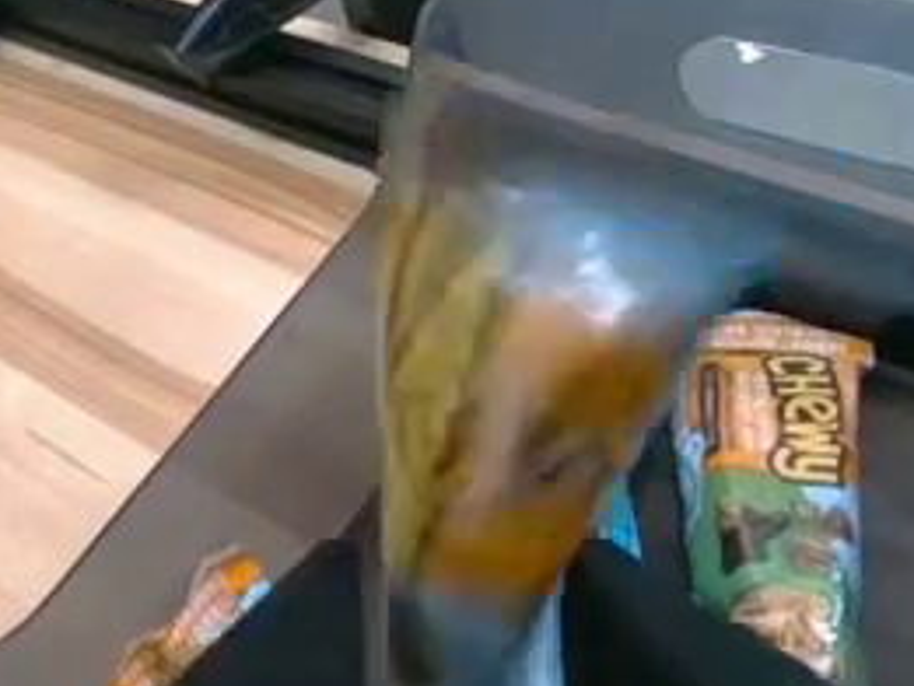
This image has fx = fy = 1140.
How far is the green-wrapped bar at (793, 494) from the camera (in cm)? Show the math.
Actual span ≈ 2.7 cm
Endpoints: (684, 486), (852, 499)
Span in pixels = √((852 - 684)² + (499 - 486)²) = 169 px
Depth = focal length · actual span / span in pixels = 1140 · 2.7 / 169 = 18.2 cm
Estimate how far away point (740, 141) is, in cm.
21.1
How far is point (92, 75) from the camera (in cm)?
34.9
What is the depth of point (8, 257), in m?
0.309
